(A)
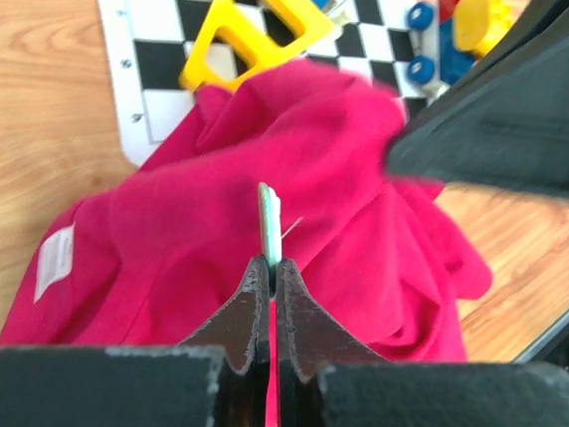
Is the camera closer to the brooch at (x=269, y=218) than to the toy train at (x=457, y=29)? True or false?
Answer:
True.
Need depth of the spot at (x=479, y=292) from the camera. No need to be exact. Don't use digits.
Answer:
Three hundred sixty-nine millimetres.
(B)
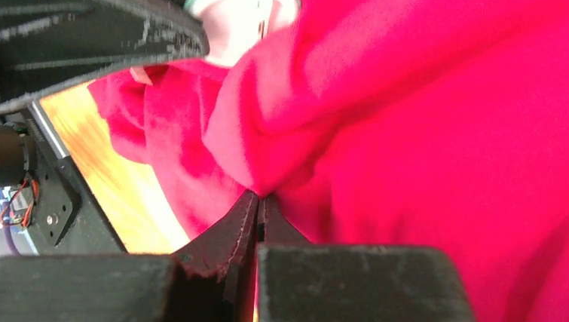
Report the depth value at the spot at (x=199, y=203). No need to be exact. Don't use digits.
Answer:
One hundred seventy-seven millimetres.
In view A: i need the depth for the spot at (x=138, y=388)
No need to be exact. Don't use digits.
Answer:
Thirty-two millimetres.
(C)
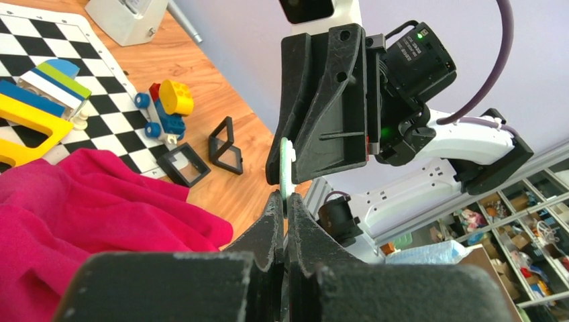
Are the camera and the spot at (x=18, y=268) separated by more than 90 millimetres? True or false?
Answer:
True.
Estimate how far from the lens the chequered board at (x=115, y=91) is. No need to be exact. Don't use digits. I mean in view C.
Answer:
Four hundred eighty-nine millimetres.
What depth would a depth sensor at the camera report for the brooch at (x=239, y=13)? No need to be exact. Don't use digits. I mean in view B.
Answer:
One hundred five millimetres.
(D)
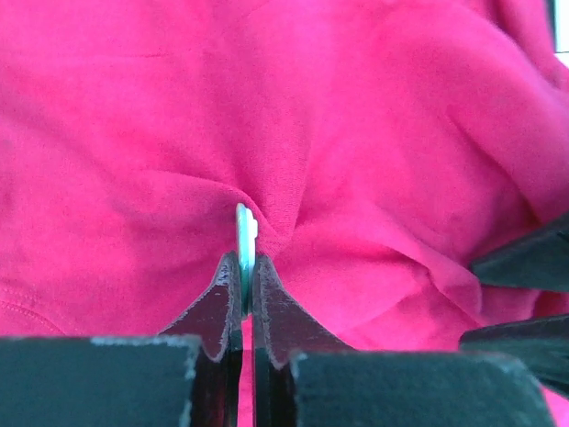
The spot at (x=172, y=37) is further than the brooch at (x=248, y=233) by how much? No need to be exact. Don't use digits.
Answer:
Thirty-four millimetres.
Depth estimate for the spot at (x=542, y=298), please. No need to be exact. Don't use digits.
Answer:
Two hundred eleven millimetres.
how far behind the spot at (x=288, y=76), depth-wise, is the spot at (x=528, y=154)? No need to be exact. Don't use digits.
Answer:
Thirty millimetres.
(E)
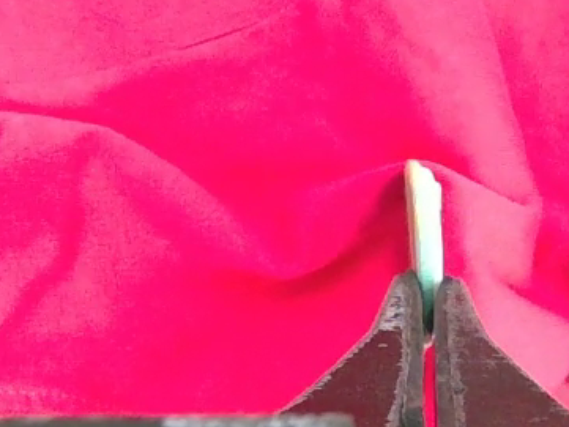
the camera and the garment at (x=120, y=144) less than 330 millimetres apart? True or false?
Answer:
True.
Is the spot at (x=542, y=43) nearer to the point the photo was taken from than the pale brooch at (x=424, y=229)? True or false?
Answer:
False.
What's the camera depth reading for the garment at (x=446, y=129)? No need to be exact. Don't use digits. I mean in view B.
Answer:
One hundred twenty millimetres.
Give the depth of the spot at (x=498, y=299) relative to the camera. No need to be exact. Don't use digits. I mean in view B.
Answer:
One hundred eleven millimetres.
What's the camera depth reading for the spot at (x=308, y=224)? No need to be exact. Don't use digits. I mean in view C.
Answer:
One hundred millimetres.
